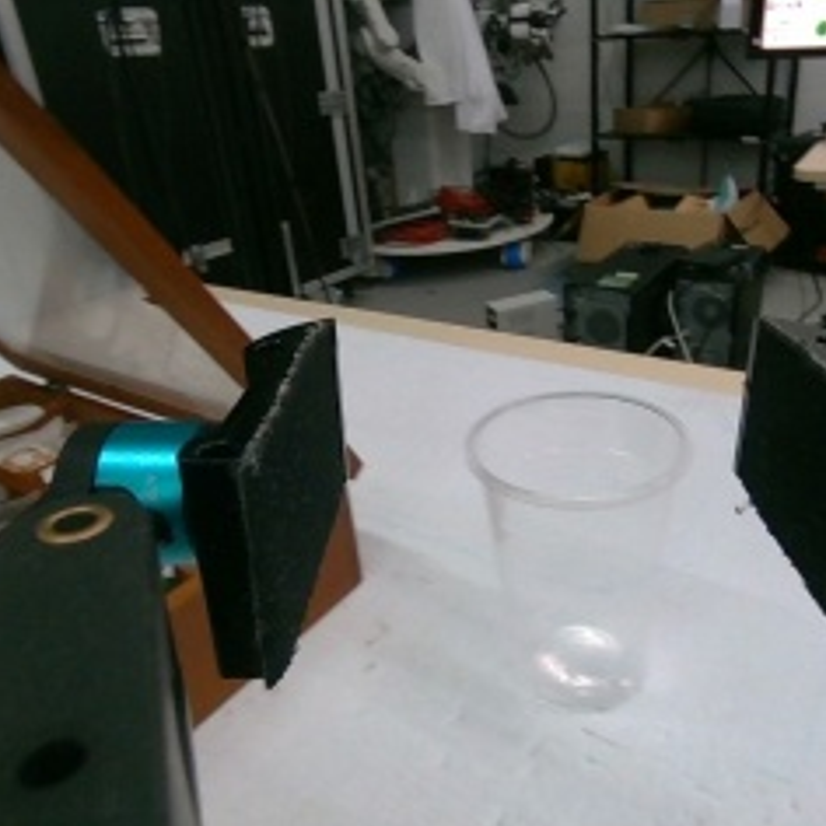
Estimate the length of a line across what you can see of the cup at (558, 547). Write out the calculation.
Physical size ≈ 10.3 cm
Opposite edges: (532, 686), (587, 393)
Apparent size = √((587 − 532)² + (686 − 393)²) = 298 px
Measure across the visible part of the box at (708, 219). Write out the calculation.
Physical size ≈ 70.7 cm
Opposite edges: (584, 227), (780, 215)
Apparent size = √((780 − 584)² + (227 − 215)²) = 196 px
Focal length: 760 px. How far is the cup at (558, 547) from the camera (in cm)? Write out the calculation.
Depth = focal length × physical size / apparent size = 760 × 10.3 / 298 = 26.3 cm
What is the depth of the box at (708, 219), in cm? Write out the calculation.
Depth = focal length × physical size / apparent size = 760 × 70.7 / 196 = 274.1 cm
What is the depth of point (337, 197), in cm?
252.8
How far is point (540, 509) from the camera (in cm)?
21.4
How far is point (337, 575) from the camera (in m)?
0.32
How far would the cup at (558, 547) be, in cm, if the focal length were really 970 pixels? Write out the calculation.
Depth = focal length × physical size / apparent size = 970 × 10.3 / 298 = 33.5 cm
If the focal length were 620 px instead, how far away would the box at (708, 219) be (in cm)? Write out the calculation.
Depth = focal length × physical size / apparent size = 620 × 70.7 / 196 = 223.6 cm
